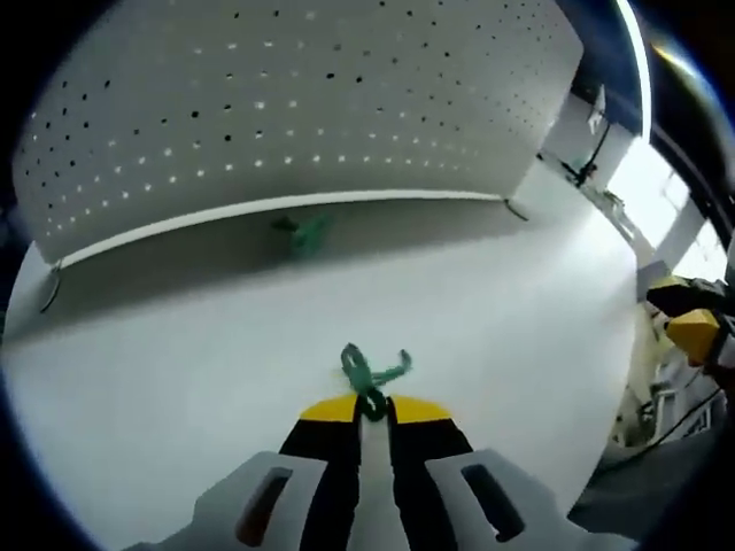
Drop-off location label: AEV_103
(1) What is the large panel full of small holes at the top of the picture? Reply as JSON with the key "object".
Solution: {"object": "pegboard"}
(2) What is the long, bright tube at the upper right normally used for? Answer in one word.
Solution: Lighting
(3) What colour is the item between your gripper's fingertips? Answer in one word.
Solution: Green
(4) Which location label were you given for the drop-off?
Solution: AEV_103
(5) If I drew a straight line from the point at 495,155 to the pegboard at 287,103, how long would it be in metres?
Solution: ~0.282 m
